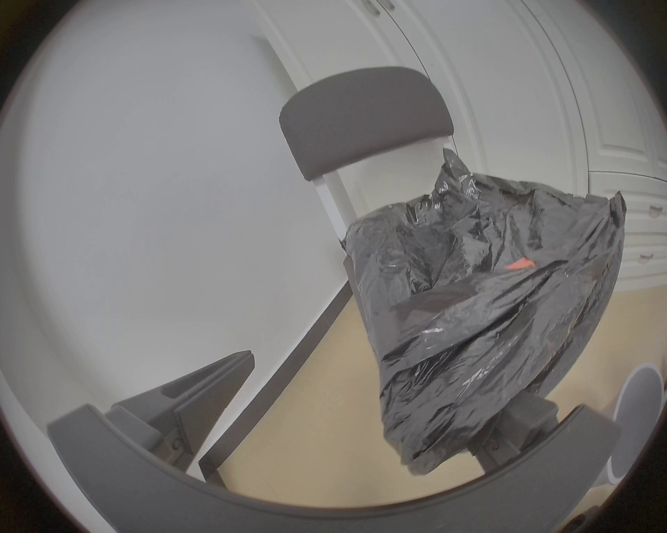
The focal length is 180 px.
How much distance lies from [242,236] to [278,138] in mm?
454

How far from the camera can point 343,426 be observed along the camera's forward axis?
43.2 cm

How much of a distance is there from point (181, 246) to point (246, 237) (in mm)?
212

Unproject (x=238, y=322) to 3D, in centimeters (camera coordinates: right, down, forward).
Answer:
(-31.8, 18.1, 54.2)

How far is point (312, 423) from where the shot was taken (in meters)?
0.472

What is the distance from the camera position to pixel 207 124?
16.94 inches

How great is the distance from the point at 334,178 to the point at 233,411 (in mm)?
927

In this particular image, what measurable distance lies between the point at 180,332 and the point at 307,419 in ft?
1.598

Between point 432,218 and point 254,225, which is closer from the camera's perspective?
point 432,218

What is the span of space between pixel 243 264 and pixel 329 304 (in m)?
0.445

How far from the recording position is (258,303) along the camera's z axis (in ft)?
1.975

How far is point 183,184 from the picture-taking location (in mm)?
411

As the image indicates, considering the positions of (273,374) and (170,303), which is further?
(273,374)

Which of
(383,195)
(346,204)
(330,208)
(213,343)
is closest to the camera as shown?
(330,208)

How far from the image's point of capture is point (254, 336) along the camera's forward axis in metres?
0.581

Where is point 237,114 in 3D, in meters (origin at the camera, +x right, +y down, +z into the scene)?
(-0.363, -0.580, 0.499)

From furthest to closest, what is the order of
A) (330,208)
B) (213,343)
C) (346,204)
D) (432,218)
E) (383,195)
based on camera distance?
(346,204), (383,195), (213,343), (330,208), (432,218)

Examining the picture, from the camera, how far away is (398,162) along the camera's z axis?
481mm

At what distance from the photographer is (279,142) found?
0.653 meters

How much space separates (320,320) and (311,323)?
5.0 centimetres

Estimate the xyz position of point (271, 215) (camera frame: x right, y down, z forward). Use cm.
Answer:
(-23.5, -19.7, 64.6)

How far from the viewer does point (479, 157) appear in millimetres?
351

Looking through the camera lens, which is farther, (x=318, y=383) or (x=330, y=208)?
(x=318, y=383)
